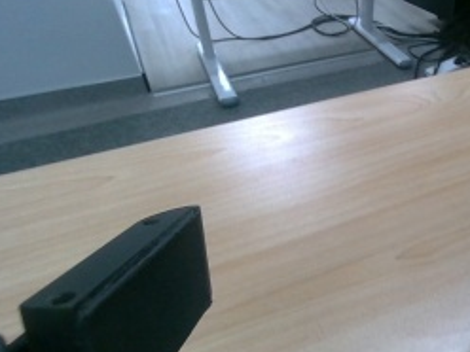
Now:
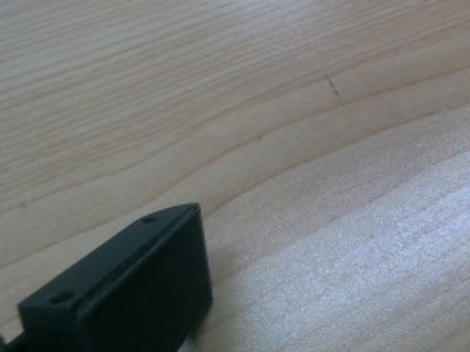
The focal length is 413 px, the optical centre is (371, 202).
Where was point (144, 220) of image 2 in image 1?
on the gripper
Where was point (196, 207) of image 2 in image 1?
on the gripper
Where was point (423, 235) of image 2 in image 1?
out of view
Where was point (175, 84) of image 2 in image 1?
out of view
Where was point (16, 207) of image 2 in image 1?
out of view
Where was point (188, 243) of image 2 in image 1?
on the gripper
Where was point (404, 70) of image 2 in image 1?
out of view
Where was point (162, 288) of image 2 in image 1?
on the gripper
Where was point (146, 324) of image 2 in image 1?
on the gripper
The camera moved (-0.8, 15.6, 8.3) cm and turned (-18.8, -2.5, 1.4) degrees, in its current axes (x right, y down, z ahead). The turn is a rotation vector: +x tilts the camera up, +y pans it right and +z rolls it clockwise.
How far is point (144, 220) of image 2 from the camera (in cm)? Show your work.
Same point in image 1: it moves with the camera, so can't triangulate
Depth by eye: about 7.9 cm
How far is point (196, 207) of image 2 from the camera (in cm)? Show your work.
Same point in image 1: it moves with the camera, so can't triangulate
Depth by eye: about 8.3 cm
